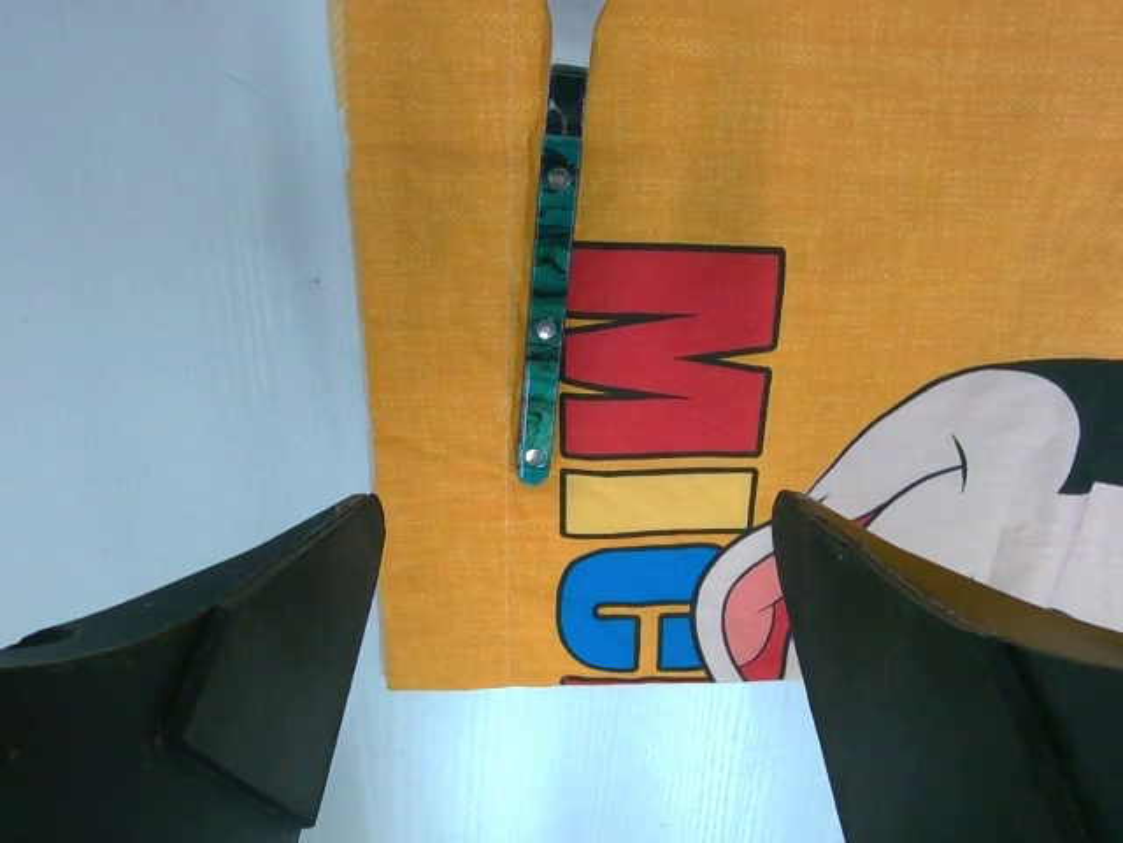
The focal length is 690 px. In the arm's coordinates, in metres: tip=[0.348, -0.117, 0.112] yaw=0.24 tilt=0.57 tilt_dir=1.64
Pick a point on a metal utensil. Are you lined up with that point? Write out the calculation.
Metal utensil: at (544, 376)
Going straight down, the gripper lands at: (549, 402)
Gap right in the picture ≈ -0.001 m
Gap up in the picture ≈ 0.008 m
Picture right, in the arm's axes = (cos(yaw), sin(yaw)) = (cos(0.24), sin(0.24)) = (0.971, 0.238)
Picture up, in the arm's axes = (-sin(yaw), cos(yaw)) = (-0.238, 0.971)
Move = gap right × picture right + gap up × picture up = -0.001 × (0.971, 0.238) + 0.008 × (-0.238, 0.971) = (-0.003, 0.008) m
Goal = tip + move = (0.348, -0.117) + (-0.003, 0.008) = (0.345, -0.109) m
Length of the move = √((-0.003)² + 0.008²) = 0.009 m
Lined up (within 0.02 m)? 0.009 < 0.02, so yes
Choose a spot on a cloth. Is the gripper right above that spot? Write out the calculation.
Cloth: at (848, 294)
Going straight down, the gripper lands at: (549, 402)
Gap right in the picture ≈ 0.102 m
Gap up in the picture ≈ 0.034 m
Picture right, in the arm's axes = (cos(yaw), sin(yaw)) = (cos(0.24), sin(0.24)) = (0.971, 0.238)
Picture up, in the arm's axes = (-sin(yaw), cos(yaw)) = (-0.238, 0.971)
Move = gap right × picture right + gap up × picture up = 0.102 × (0.971, 0.238) + 0.034 × (-0.238, 0.971) = (0.091, 0.057) m
Goal = tip + move = (0.348, -0.117) + (0.091, 0.057) = (0.439, -0.060) m
Length of the move = √(0.091² + 0.057²) = 0.107 m
Lined up (within 0.02 m)? 0.107 ≥ 0.02, so no
